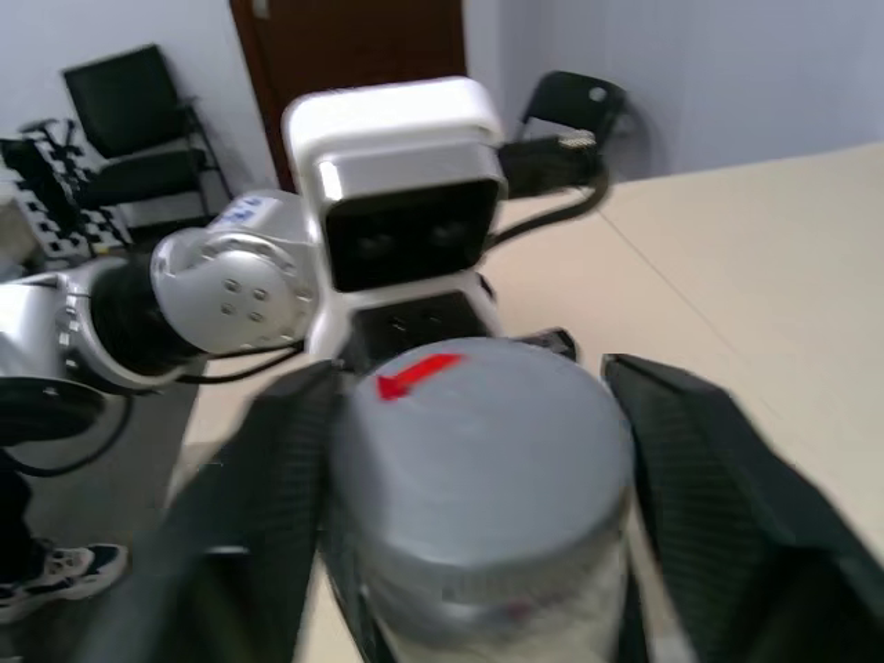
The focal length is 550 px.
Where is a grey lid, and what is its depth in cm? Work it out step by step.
Location: (484, 482)
Edge pixels: (332, 469), (630, 469)
Size in the image = 630 - 332 = 298 px
True size: about 4.3 cm
Depth = focal length * true size / size in the image = 550 * 4.3 / 298 = 7.9 cm
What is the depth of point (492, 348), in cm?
9.6
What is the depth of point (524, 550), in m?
0.067
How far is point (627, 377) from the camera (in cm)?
9.2
